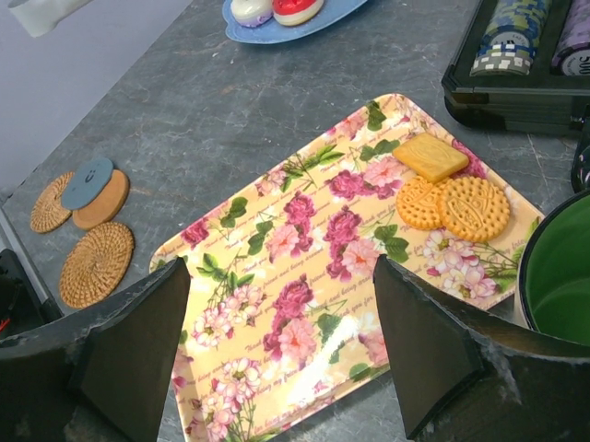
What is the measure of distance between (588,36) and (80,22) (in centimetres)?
72.2

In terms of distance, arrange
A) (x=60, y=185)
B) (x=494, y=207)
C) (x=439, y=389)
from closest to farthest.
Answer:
(x=439, y=389), (x=494, y=207), (x=60, y=185)

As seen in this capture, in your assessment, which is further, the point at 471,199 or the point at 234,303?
the point at 234,303

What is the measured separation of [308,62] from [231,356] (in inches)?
13.58

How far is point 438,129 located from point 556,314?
16.5 cm

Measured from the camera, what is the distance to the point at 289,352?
30.2cm

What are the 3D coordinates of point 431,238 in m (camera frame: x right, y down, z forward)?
(0.102, 0.013, 0.300)

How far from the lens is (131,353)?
9.2 cm

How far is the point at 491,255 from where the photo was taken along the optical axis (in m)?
0.278

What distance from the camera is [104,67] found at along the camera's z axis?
71.9cm

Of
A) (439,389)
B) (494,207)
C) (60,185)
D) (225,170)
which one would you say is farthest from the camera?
(60,185)

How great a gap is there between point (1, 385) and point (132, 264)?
0.405 metres

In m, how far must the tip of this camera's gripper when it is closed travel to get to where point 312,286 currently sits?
0.176

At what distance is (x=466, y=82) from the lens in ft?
0.985

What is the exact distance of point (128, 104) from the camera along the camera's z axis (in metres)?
0.614

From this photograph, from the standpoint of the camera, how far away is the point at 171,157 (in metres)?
0.496

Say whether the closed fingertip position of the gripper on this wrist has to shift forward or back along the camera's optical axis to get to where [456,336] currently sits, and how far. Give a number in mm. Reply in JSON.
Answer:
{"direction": "back", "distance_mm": 70}

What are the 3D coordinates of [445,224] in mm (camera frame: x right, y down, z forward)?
(107, 2, 285)

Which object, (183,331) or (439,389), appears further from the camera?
(183,331)

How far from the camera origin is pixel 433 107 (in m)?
0.366

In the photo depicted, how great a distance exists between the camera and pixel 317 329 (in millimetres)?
302

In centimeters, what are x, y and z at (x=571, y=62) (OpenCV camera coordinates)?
(18.6, -10.7, 27.1)

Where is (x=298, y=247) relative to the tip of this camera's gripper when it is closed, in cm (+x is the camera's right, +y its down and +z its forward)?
(0.8, 0.5, 19.6)

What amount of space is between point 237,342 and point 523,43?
310mm

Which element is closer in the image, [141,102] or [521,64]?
[521,64]

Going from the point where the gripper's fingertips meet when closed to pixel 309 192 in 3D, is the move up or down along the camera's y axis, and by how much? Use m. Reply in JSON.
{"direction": "up", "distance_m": 0.043}

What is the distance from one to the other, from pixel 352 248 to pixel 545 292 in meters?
0.134
